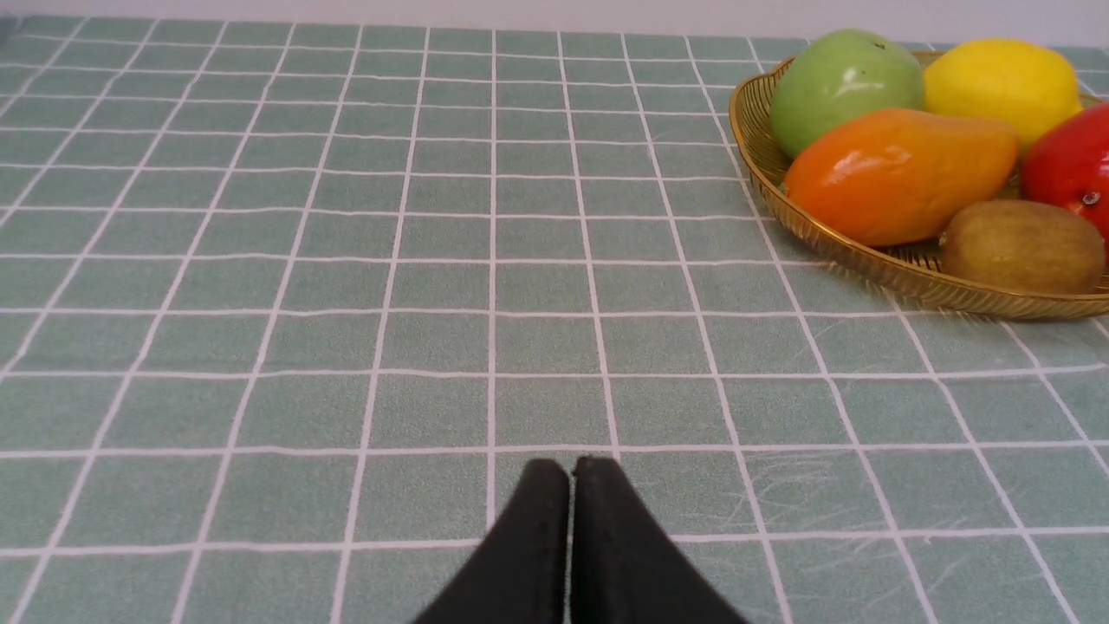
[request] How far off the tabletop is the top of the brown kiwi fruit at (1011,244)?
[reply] approx. 41 mm
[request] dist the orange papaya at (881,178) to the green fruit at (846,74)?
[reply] approx. 83 mm
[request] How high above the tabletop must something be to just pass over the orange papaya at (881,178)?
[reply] approx. 66 mm
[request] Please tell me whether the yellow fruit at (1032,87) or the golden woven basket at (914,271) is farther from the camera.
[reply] the yellow fruit
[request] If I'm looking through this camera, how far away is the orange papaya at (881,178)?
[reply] approx. 362 mm
